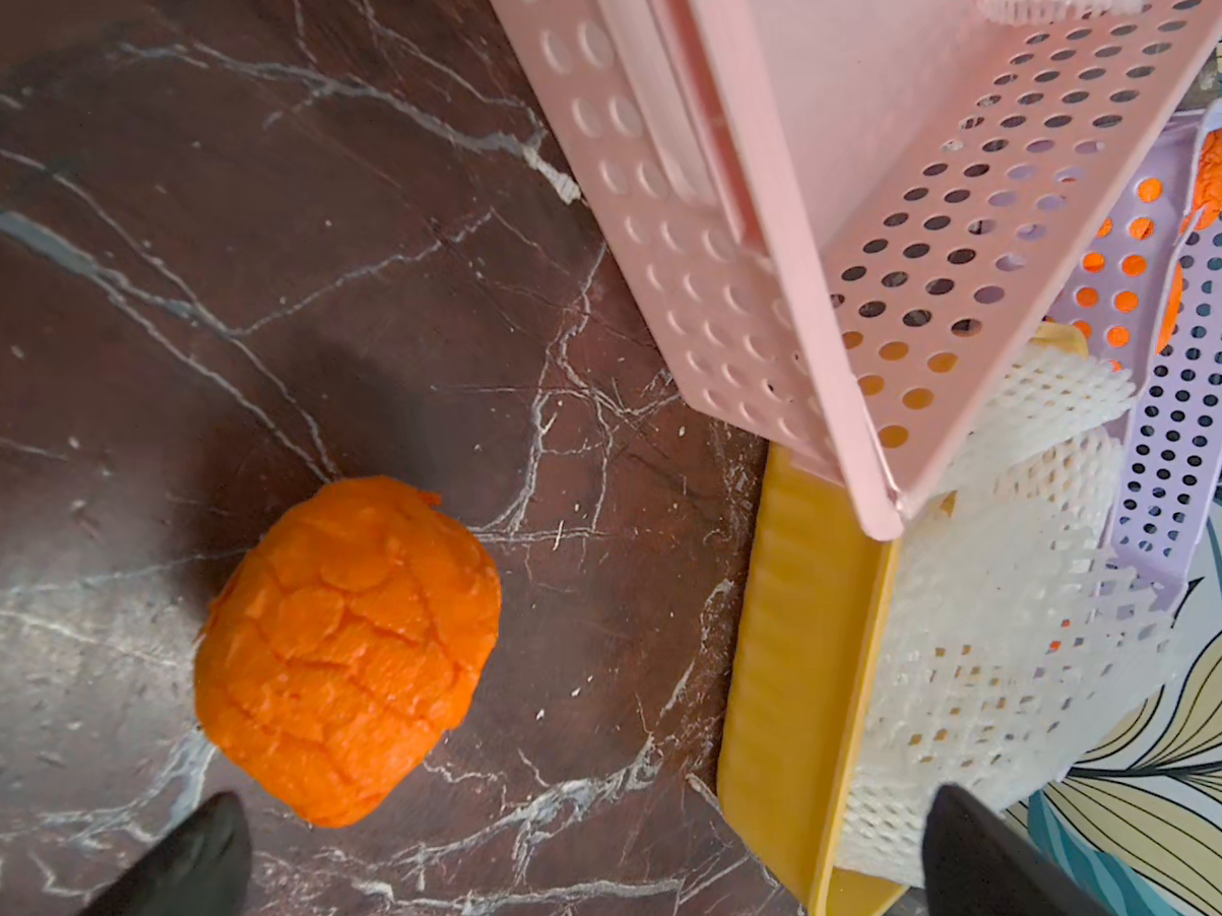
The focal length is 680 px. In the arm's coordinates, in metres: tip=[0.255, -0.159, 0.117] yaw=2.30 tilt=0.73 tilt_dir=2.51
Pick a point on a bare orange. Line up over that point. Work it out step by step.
Bare orange: pixel (350, 647)
Spot straight below the gripper: (424, 654)
Error right in the image: about -0.012 m
Error up in the image: about 0.004 m
Image right, in the arm's axes = (cos(yaw), sin(yaw)) = (cos(2.30), sin(2.30)) = (-0.666, 0.746)
Image up, in the arm's axes = (-sin(yaw), cos(yaw)) = (-0.746, -0.666)
Move = error right * image right + error up * image up = -0.012 * (-0.666, 0.746) + 0.004 * (-0.746, -0.666) = (0.005, -0.012) m
Goal = tip + move = (0.255, -0.159) + (0.005, -0.012) = (0.260, -0.171) m
Length of the move = sqrt(0.005^2 + (-0.012)^2) = 0.013 m
Already lined up (within 0.02 m)? 0.013 < 0.02, so yes
